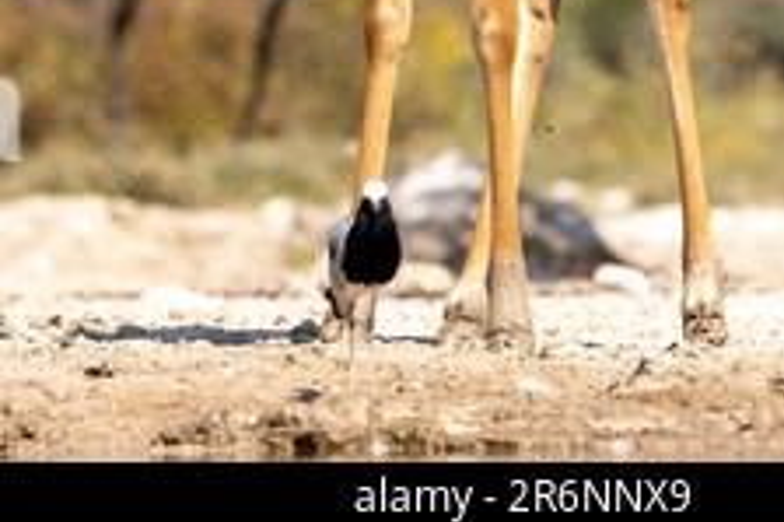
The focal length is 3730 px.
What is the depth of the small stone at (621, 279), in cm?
1212.5
